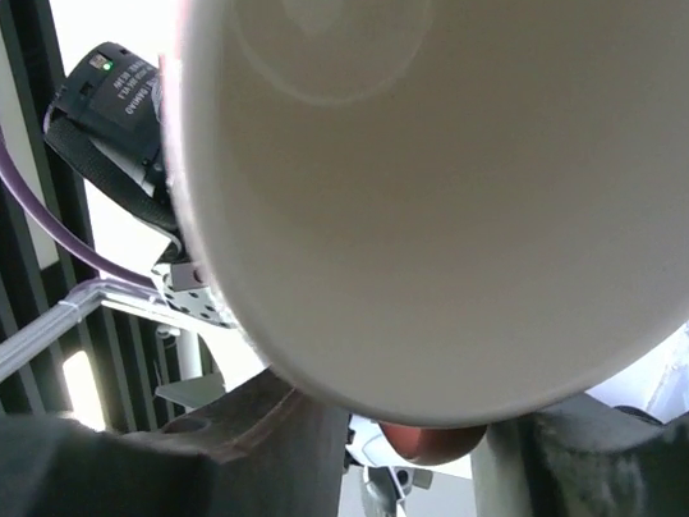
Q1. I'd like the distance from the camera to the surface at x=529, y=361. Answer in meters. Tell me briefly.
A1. Approximately 0.08 metres.

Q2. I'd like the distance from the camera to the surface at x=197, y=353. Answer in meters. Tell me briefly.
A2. Approximately 3.36 metres.

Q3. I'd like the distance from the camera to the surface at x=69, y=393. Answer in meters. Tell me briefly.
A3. Approximately 2.76 metres.

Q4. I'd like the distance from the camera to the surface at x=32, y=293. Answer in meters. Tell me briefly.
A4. Approximately 2.35 metres.

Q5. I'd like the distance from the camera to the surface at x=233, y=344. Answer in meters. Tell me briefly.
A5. Approximately 0.39 metres.

